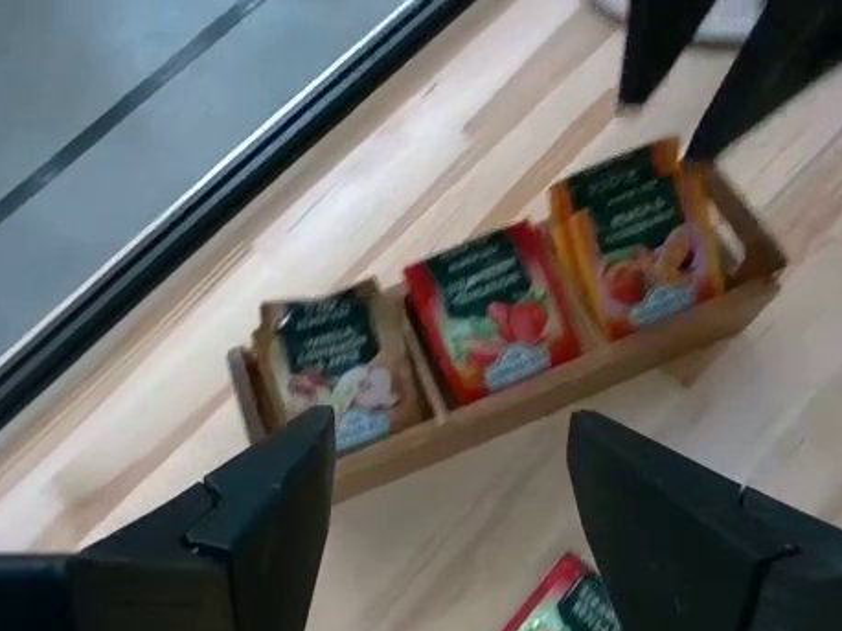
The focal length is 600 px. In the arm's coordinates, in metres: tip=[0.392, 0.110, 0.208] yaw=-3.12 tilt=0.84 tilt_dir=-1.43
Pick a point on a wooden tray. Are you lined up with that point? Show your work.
Wooden tray: at (460, 425)
Where the gripper would land if lowered straight down: (491, 567)
Offset right in the image ≈ -0.010 m
Offset up in the image ≈ 0.055 m
Image right, in the arm's axes = (cos(yaw), sin(yaw)) = (cos(-3.12), sin(-3.12)) = (-1.000, -0.022)
Image up, in the arm's axes = (-sin(yaw), cos(yaw)) = (0.022, -1.000)
Move = offset right × image right + offset up × image up = -0.010 × (-1.000, -0.022) + 0.055 × (0.022, -1.000) = (0.011, -0.055) m
New position = tip + move = (0.392, 0.110) + (0.011, -0.055) = (0.403, 0.055) m
Length of the move = √(0.011² + (-0.055)²) = 0.056 m
Lined up (within 0.02 m)? 0.056 ≥ 0.02, so no
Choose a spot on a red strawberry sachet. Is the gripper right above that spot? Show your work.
Red strawberry sachet: at (488, 302)
Where the gripper would land if lowered straight down: (491, 567)
Offset right in the image ≈ 0.007 m
Offset up in the image ≈ 0.108 m
Image right, in the arm's axes = (cos(yaw), sin(yaw)) = (cos(-3.12), sin(-3.12)) = (-1.000, -0.022)
Image up, in the arm's axes = (-sin(yaw), cos(yaw)) = (0.022, -1.000)
Move = offset right × image right + offset up × image up = 0.007 × (-1.000, -0.022) + 0.108 × (0.022, -1.000) = (-0.005, -0.108) m
New position = tip + move = (0.392, 0.110) + (-0.005, -0.108) = (0.387, 0.002) m
Length of the move = √((-0.005)² + (-0.108)²) = 0.108 m
Lined up (within 0.02 m)? 0.108 ≥ 0.02, so no
